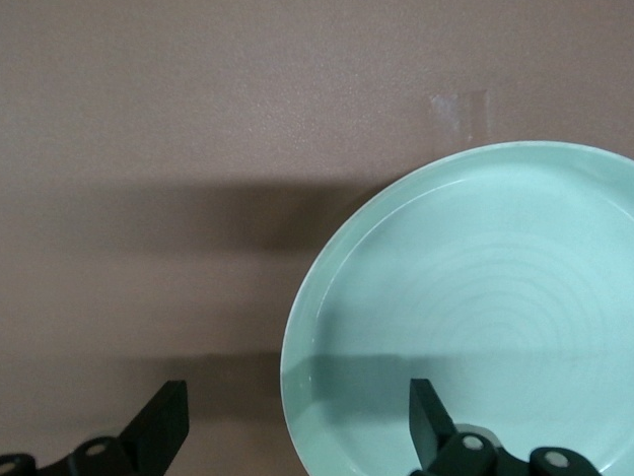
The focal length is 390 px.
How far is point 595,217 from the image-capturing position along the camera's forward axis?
0.161 metres

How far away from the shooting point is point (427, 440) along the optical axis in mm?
122

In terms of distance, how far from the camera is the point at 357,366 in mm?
172

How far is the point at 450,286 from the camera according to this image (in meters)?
0.165

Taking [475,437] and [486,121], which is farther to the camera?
[486,121]

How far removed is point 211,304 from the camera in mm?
170

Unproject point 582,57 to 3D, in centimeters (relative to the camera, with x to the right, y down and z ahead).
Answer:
(10.4, -7.0, 15.1)

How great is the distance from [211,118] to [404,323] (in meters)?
0.116

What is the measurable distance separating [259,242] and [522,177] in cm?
11.0

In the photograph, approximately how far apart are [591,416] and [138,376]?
0.208 m

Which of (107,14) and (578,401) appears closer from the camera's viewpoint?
(107,14)

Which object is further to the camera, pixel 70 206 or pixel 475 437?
pixel 70 206

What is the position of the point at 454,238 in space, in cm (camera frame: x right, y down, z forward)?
(5.7, 0.0, 16.1)

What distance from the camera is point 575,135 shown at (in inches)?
6.18

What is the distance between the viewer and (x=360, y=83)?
153 mm

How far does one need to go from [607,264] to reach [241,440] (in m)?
0.181

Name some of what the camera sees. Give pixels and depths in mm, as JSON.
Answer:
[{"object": "green plate", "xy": [481, 307], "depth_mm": 167}]

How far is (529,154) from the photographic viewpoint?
0.489 feet
